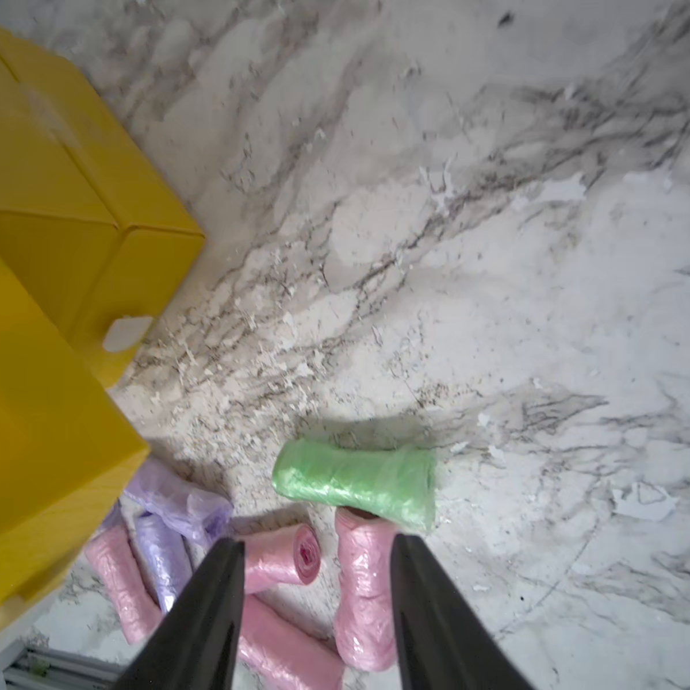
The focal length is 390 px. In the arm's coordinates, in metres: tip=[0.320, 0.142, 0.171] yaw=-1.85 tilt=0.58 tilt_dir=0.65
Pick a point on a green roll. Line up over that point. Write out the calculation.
Green roll: pixel (382, 482)
Where the gripper would land: (433, 397)
Gap right in the picture ≈ -0.020 m
Gap up in the picture ≈ -0.042 m
Picture right, in the arm's axes = (cos(yaw), sin(yaw)) = (cos(-1.85), sin(-1.85)) = (-0.276, -0.961)
Picture up, in the arm's axes = (-sin(yaw), cos(yaw)) = (0.961, -0.276)
Move = gap right × picture right + gap up × picture up = -0.020 × (-0.276, -0.961) + (-0.042) × (0.961, -0.276) = (-0.035, 0.031) m
Target = tip + move = (0.320, 0.142) + (-0.035, 0.031) = (0.285, 0.173) m
Distance to move = √((-0.035)² + 0.031²) = 0.047 m
Lined up already (within 0.02 m)? 0.047 ≥ 0.02, so no
